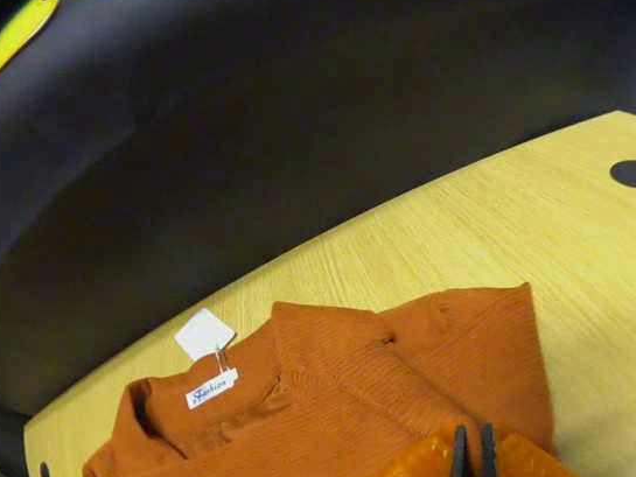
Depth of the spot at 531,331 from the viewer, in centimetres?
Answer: 17.6 cm
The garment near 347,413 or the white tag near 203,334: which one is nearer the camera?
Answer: the garment
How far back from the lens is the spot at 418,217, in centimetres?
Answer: 31.0 cm
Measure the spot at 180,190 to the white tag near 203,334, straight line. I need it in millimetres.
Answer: 143 mm
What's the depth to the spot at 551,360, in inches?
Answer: 6.2 in
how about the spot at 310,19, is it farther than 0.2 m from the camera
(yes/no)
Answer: yes
